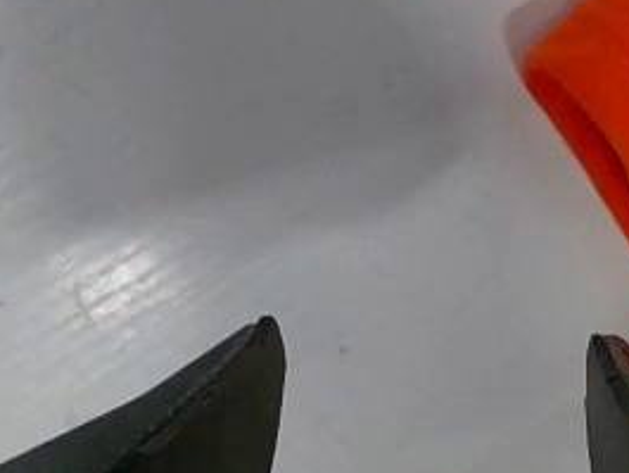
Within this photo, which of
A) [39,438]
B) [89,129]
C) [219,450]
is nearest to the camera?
[219,450]

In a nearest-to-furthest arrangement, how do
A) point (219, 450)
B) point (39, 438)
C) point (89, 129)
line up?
point (219, 450) → point (89, 129) → point (39, 438)

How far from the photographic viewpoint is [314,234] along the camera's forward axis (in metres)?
0.192

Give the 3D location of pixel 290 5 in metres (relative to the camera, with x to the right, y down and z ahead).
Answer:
(-0.004, -0.042, 0.174)

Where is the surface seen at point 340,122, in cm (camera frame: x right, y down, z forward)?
(0.6, -2.2, 18.4)

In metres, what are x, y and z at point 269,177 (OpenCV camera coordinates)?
(-0.008, -0.012, 0.185)

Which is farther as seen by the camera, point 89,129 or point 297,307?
point 297,307

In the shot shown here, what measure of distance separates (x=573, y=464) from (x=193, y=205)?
11.7 cm

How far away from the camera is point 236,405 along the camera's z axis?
0.414 feet

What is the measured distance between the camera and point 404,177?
7.51 inches

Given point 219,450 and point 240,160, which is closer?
point 219,450

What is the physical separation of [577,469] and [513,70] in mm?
107

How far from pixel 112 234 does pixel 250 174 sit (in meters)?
0.028

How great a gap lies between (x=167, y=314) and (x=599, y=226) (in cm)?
9.5

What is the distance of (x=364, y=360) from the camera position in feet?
0.674

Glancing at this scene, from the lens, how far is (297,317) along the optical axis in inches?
7.81

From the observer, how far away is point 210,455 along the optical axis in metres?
0.114

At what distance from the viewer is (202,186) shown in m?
0.184

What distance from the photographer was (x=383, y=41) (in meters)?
0.179

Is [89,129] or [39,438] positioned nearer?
[89,129]

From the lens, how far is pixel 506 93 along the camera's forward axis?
188 mm

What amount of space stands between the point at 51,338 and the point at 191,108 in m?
0.053

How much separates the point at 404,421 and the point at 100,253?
78 mm
